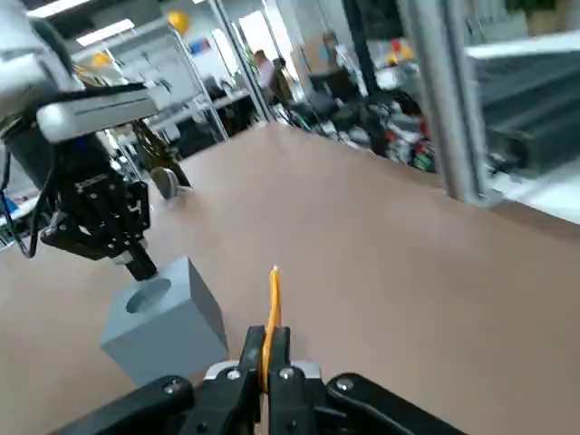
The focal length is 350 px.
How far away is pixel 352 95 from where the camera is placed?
1.192 m

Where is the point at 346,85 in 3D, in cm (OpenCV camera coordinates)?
(18.6, -44.9, 117.8)

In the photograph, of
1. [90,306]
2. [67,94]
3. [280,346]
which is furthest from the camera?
[90,306]

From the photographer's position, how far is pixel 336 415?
9.9cm

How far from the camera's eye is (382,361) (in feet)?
0.917

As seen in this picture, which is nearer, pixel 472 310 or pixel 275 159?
pixel 472 310

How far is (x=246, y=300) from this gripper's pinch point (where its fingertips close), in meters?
0.277

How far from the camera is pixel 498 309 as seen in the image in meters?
0.279

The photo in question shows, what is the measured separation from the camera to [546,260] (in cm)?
30.3

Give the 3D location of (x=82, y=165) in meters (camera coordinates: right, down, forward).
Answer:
(-0.202, -0.052, 0.337)

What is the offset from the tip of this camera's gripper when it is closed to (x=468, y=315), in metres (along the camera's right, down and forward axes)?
(0.153, 0.025, 0.129)

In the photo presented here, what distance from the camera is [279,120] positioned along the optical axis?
1381 mm

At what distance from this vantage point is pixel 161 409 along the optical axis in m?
0.094

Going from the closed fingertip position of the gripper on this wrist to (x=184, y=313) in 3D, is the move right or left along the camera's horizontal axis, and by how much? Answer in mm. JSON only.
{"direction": "left", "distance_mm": 89}

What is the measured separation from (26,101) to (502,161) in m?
0.516

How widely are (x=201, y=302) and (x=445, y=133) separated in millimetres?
312

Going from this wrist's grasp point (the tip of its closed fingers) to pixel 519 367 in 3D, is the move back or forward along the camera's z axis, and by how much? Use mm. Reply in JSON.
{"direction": "forward", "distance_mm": 79}

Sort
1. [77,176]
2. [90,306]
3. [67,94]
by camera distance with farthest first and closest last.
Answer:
[90,306] > [77,176] > [67,94]

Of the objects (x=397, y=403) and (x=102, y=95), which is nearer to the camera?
(x=397, y=403)

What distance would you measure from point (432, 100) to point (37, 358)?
2.045ft

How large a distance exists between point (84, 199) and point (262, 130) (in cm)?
106.0

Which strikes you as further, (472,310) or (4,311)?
(4,311)

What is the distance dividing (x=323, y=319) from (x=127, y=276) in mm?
436

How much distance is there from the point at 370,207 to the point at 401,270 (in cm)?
15.7

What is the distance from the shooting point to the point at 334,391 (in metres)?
0.101

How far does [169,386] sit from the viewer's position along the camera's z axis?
0.330ft

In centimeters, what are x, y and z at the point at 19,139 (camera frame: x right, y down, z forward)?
(-24.3, -7.1, 31.1)
